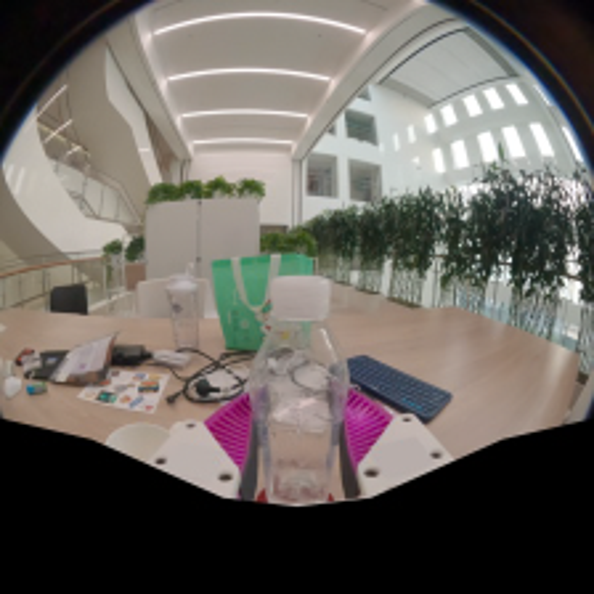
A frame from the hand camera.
shallower of the spot at pixel (372, 343) and the spot at pixel (377, 123) - the spot at pixel (372, 343)
the dark blue flat notebook-like slab vs the spot at pixel (359, 346) farther - the spot at pixel (359, 346)
